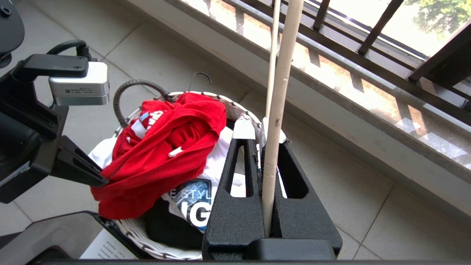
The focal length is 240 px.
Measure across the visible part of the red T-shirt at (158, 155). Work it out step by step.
Actual span ≈ 28.7 cm
Edges: (126, 218), (192, 93)
Span in pixels = √((192 - 126)² + (218 - 93)²) = 141 px
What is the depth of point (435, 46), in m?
0.529
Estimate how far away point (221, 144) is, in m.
0.496
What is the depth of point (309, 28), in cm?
60.6
